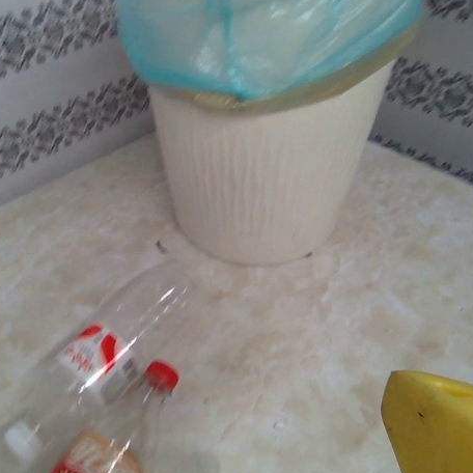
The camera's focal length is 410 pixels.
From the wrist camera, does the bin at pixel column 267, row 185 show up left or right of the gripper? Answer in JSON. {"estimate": "right"}
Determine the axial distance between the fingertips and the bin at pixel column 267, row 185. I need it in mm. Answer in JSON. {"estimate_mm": 303}
